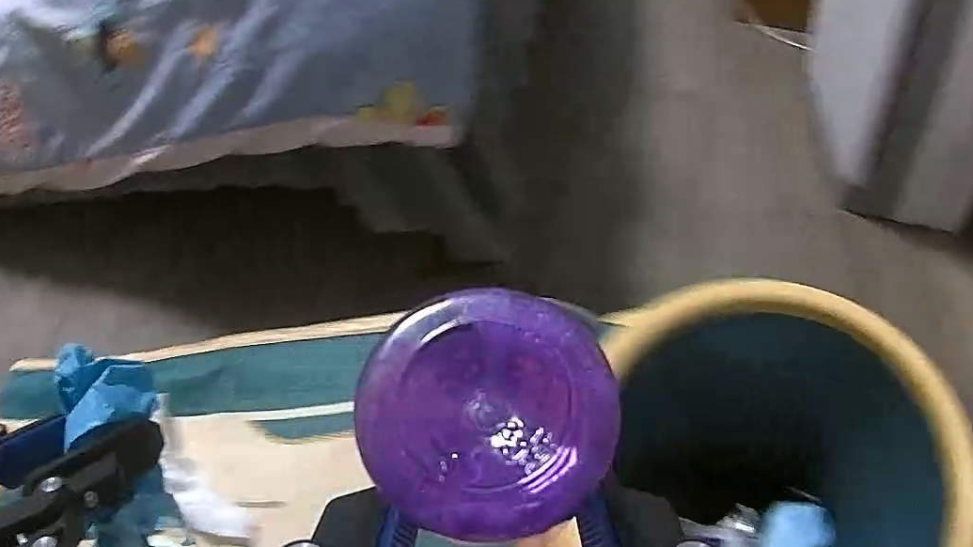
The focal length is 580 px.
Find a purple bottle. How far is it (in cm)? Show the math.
Position in the image: (488, 414)
Edge pixels: (353, 415), (619, 415)
Apparent size = 619 − 353 = 266 px
Physical size ≈ 4.0 cm
Depth = focal length × physical size / apparent size = 580 × 4.0 / 266 = 8.7 cm
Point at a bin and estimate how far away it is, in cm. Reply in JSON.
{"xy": [948, 438], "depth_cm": 26.8}
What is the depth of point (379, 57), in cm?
40.7
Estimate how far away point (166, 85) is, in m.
0.518
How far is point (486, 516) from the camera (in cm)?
8.1
